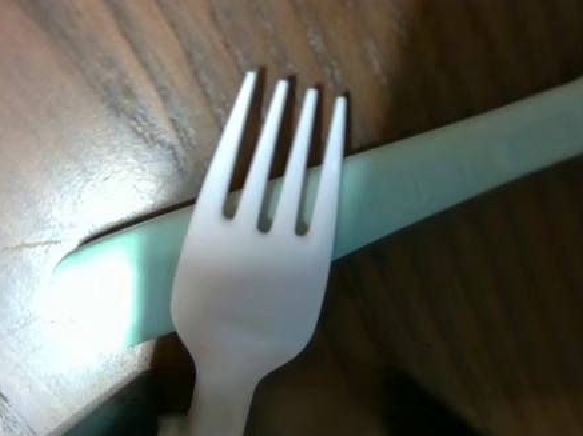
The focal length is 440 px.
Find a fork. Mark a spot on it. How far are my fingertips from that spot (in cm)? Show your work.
Where the fingertips would meet: at (263, 394), depth ≈ 9.5 cm
Fork: at (254, 272), depth ≈ 7.9 cm
Ahead = object depth - fingertip depth = 7.9 - 9.5 = -1.6 cm
Right of the fingertips ≈ -0.2 cm
Down from the fingertips ≈ -2.8 cm
Total distance = √(ahead² + right² + down²) = √((-1.6)² + (-0.2)² + (-2.8)²) = 3.2 cm
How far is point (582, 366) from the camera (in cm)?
9.3
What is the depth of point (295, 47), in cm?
7.4
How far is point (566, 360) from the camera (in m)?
0.09
